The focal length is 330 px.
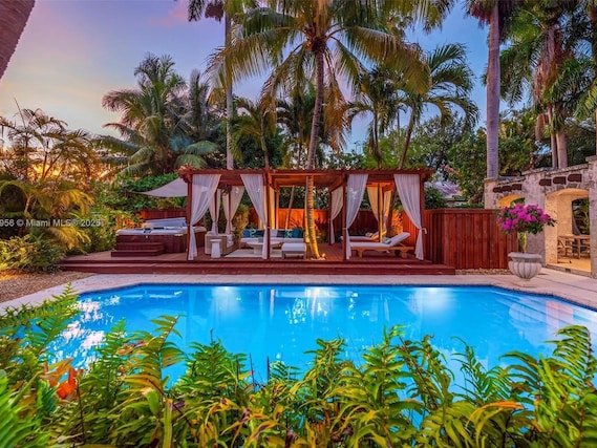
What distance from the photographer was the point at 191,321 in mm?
5548

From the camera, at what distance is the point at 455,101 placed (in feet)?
34.2

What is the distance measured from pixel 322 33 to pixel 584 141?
16344 mm

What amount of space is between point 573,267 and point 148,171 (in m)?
19.4

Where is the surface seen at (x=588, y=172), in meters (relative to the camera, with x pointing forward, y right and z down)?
(7.95, 6.99, -1.24)

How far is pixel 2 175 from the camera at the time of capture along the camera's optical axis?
8181 millimetres

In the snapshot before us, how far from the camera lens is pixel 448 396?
42.0 inches

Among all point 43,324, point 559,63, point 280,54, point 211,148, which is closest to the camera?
point 43,324

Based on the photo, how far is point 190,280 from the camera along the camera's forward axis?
7.88m

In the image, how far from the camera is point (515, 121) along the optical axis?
16.6 meters

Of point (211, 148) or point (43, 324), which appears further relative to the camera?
point (211, 148)

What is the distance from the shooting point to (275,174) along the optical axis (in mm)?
9593

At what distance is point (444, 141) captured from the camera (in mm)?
23620

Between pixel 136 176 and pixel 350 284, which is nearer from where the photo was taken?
pixel 350 284

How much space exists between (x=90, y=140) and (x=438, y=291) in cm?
976

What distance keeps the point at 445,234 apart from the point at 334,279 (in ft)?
11.4

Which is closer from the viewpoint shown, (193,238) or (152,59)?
(193,238)

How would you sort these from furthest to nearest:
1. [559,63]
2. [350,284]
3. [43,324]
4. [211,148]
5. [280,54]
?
[211,148]
[559,63]
[280,54]
[350,284]
[43,324]

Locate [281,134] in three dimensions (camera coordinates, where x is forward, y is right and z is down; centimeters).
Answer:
(1723, -87, -462)

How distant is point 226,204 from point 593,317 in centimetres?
1038

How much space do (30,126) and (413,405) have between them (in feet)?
34.7

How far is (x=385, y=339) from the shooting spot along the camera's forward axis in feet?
4.36

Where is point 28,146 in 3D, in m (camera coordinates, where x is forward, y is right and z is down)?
(8.45, -6.79, -1.96)
